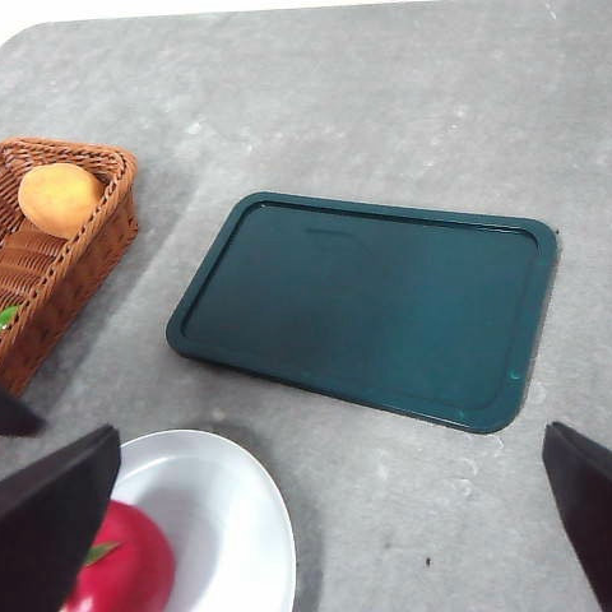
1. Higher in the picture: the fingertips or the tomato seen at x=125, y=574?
The fingertips.
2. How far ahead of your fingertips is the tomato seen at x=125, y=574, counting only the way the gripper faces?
126 mm.
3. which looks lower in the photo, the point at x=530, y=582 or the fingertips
The point at x=530, y=582.
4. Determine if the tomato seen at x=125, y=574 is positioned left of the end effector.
Yep.
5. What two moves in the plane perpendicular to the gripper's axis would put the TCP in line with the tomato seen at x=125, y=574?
Left by 108 mm and down by 169 mm.
